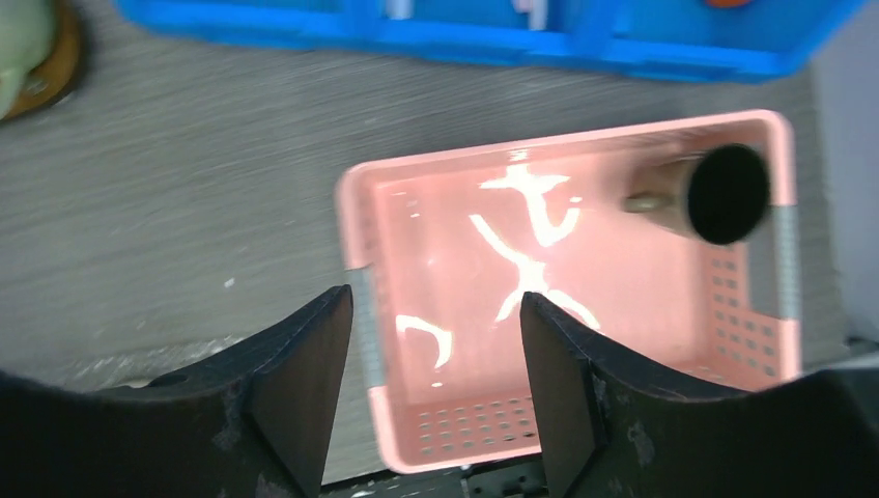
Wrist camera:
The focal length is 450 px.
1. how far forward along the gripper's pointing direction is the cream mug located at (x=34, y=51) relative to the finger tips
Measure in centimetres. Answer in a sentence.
Ignoring sideways offset, the cream mug located at (x=34, y=51) is ahead of the fingertips along the gripper's axis by 20.8 centimeters.
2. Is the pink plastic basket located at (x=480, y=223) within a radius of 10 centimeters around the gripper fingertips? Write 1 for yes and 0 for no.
0
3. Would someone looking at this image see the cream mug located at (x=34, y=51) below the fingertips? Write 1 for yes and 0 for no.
0.
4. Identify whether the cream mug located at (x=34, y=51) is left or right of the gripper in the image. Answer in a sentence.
In the photo, the cream mug located at (x=34, y=51) is found to the left of the gripper.
